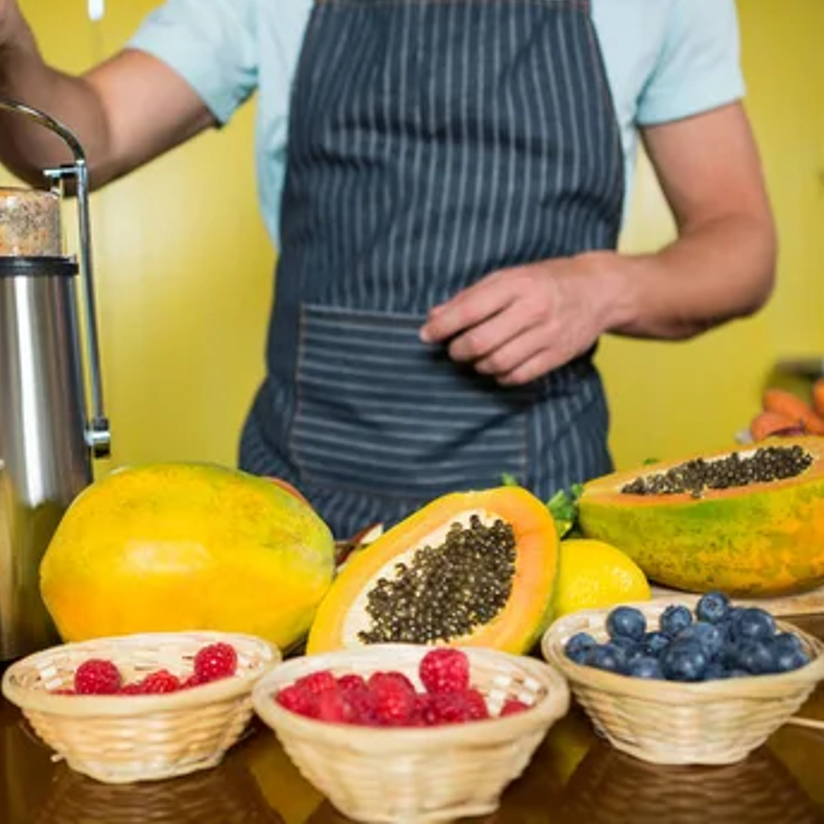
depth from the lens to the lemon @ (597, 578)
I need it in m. 1.20 meters.
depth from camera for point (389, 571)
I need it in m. 1.15 meters.
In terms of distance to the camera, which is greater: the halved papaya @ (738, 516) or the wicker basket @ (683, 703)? The halved papaya.
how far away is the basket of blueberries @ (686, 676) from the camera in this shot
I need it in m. 1.03 meters.
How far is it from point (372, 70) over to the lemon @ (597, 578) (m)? 0.86 meters.
